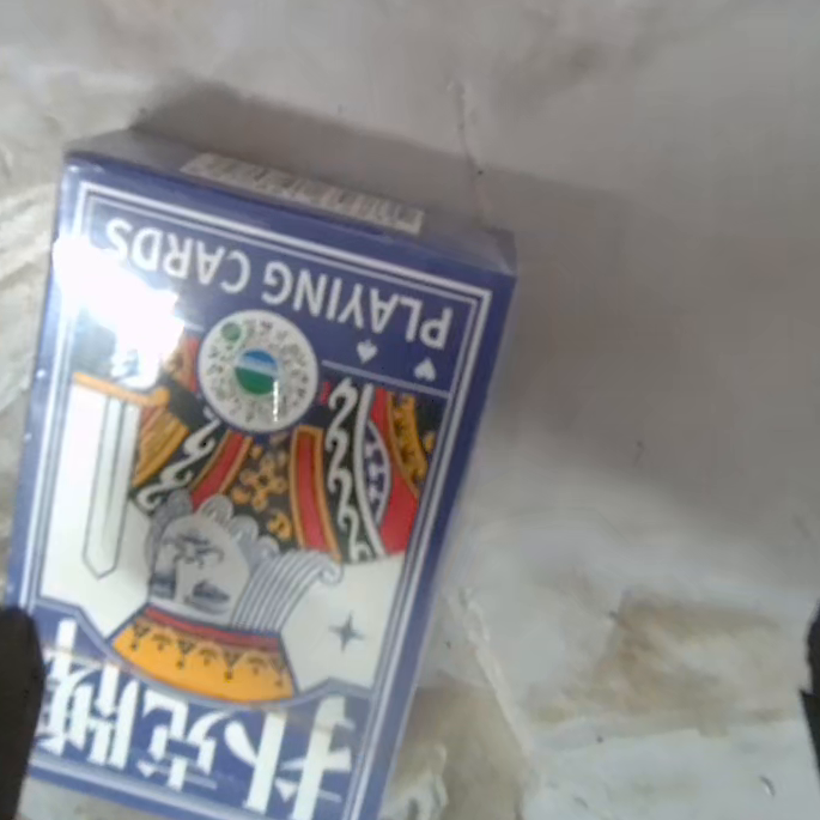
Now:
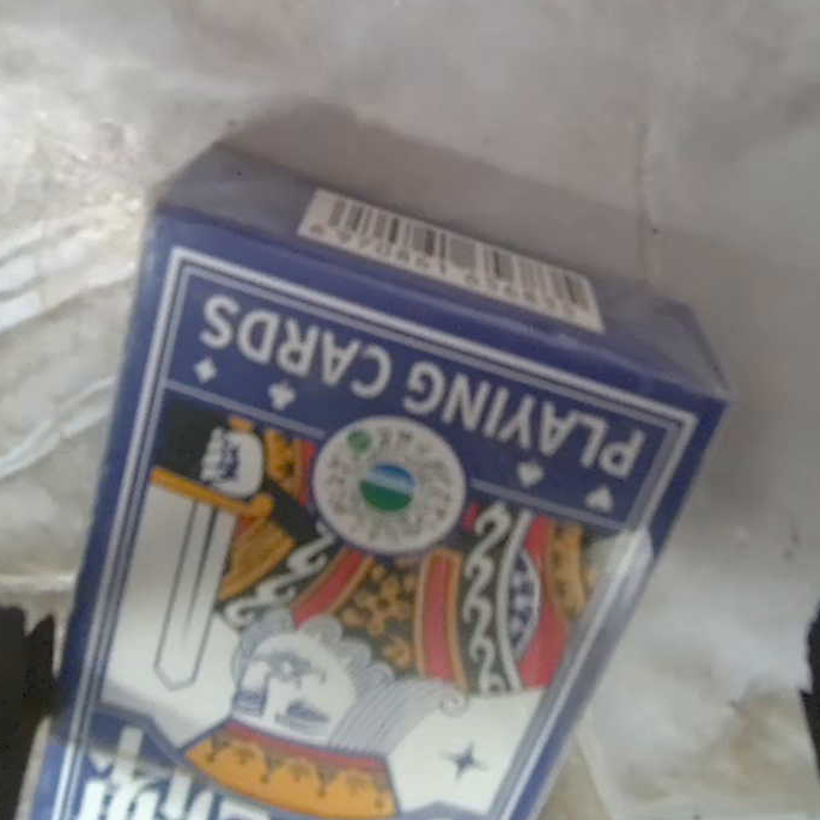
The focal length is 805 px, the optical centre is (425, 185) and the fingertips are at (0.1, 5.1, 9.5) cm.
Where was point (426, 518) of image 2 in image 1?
[290, 398]
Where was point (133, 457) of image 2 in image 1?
[58, 362]
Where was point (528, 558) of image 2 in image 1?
[375, 428]
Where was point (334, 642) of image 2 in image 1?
[227, 520]
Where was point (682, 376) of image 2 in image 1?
[478, 260]
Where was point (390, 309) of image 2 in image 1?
[246, 220]
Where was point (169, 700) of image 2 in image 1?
[96, 590]
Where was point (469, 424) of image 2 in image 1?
[315, 311]
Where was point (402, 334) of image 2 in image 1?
[256, 239]
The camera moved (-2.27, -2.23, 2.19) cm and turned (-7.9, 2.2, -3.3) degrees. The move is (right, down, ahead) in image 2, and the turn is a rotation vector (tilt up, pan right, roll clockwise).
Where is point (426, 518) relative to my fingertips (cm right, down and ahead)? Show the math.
Same point in image 1: (290, 398)
Lens distortion: small
Without the rotation = (290, 398) rotated by (7.9, -2.2, 3.3) degrees = (253, 275)
Disparity in y = 275 − 518 = -243 px
Pixels from centre = 275 − 185 = 90 px
Depth = (focal length × move down − pixels from centre × move ahead) ÷ disparity = (805 × (-2.23) − 90 × 2.19) ÷ (-243) = (-1795.15 − 197.1) ÷ (-243) = -1992.25 ÷ (-243) = 8.2 cm
Right of the camera ≈ 0.0 cm
Down from the camera ≈ 3.2 cm
From the fingertips = (right, down, depth) − fingertips = (0.0, 3.2, 8.2) − (0.1, 5.1, 9.5) = (-0.1, -1.9, -1.3) cm
Would the fingertips close on that exact spot? no
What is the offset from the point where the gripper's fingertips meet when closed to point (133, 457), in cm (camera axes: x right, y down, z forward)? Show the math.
Same point in image 1: (58, 362)
Lens distortion: small
Without the rotation = (58, 362) rotated by (7.9, -2.2, 3.3) degrees = (21, 228)
Disparity in y = 228 − 457 = -229 px
Pixels from centre = 228 − 185 = 43 px
Depth = (focal length × move down − pixels from centre × move ahead) ÷ disparity = (805 × (-2.23) − 43 × 2.19) ÷ (-229) = (-1795.15 − 94.17) ÷ (-229) = -1889.32 ÷ (-229) = 8.3 cm
Right of the camera ≈ -3.0 cm
Down from the camera ≈ 2.6 cm
From the fingertips = (right, down, depth) − fingertips = (-3.0, 2.6, 8.3) − (0.1, 5.1, 9.5) = (-3.1, -2.5, -1.2) cm
Would the fingertips close on that exact spot? no
